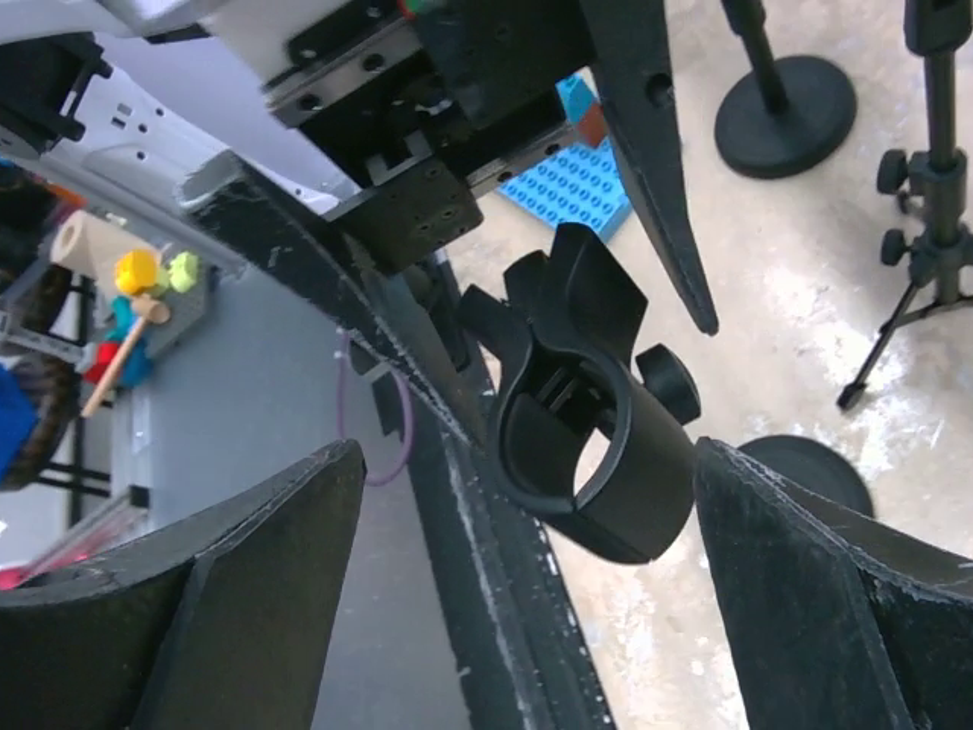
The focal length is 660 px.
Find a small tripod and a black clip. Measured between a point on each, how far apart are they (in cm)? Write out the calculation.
Small tripod: at (946, 250), depth: about 35.1 cm
Black clip: at (560, 333), depth: about 18.4 cm
Gap in the image plane: about 22.2 cm
Depth gap = 35.1 - 18.4 = 16.7 cm
Straight-line distance = sqrt(gap in the image plane^2 + depth gap^2) = sqrt(22.2^2 + 16.7^2) = 27.8 cm
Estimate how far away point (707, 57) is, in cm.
60.3
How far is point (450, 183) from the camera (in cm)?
22.2
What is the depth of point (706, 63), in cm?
60.2
